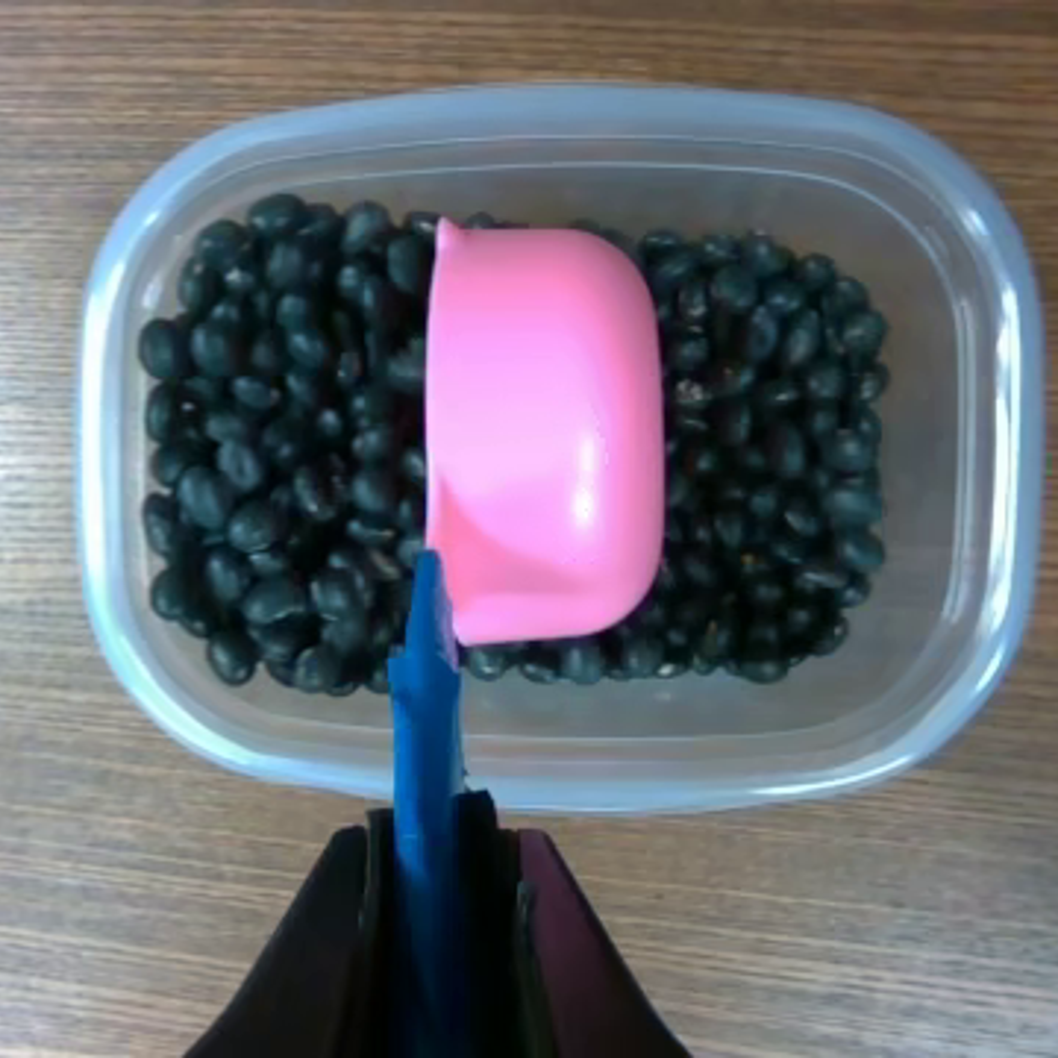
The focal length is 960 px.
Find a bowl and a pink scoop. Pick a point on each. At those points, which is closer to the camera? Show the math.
Bowl: at (689, 160), depth ≈ 16.0 cm
Pink scoop: at (548, 459), depth ≈ 13.6 cm
Comparison: 13.6 < 16.0
Answer: pink scoop
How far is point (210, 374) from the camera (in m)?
0.170
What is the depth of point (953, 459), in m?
0.162
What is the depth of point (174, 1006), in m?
0.244
